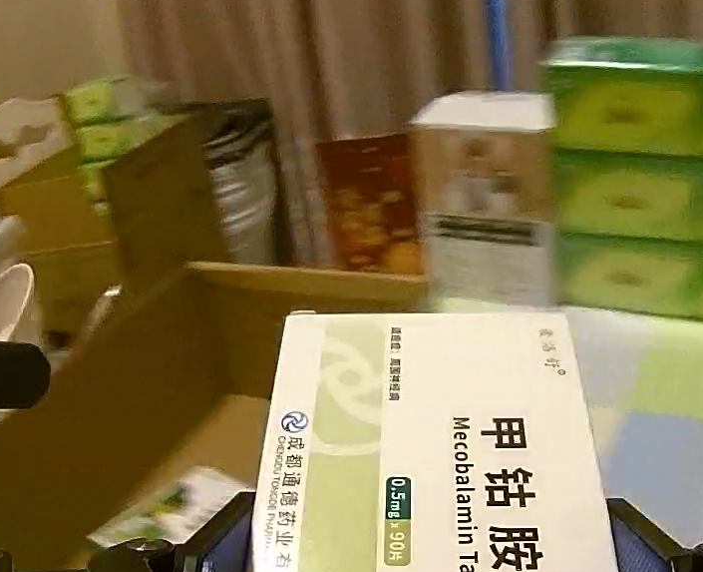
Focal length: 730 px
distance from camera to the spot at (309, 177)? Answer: Around 1.827 metres.
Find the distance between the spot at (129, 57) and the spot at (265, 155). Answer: Around 0.588 metres.
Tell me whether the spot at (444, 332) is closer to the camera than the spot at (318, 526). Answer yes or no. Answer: No.
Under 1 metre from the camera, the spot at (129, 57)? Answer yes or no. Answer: No.
